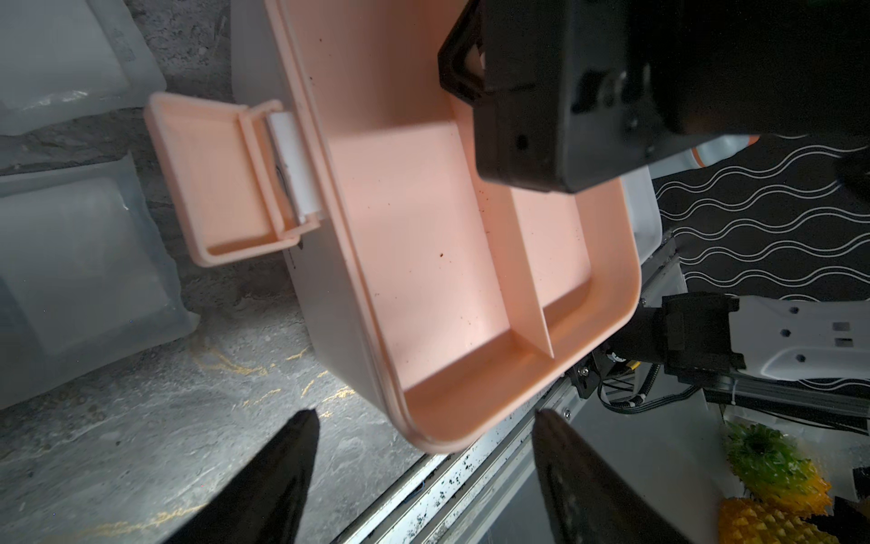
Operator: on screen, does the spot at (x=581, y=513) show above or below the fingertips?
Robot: In the photo, the spot at (x=581, y=513) is below the fingertips.
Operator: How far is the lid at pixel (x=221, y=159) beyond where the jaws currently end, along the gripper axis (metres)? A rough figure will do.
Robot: Looks like 0.04 m.
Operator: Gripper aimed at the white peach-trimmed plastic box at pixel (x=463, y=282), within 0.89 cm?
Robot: no
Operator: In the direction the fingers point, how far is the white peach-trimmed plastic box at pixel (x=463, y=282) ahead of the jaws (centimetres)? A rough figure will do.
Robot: Looks like 8 cm.
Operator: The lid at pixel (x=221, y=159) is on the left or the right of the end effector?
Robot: left
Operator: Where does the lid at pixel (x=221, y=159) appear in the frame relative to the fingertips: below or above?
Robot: The lid at pixel (x=221, y=159) appears above the fingertips in the frame.
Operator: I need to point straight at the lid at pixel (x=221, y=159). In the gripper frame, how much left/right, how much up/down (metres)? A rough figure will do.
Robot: Move the gripper 0.07 m left and 0.07 m up.
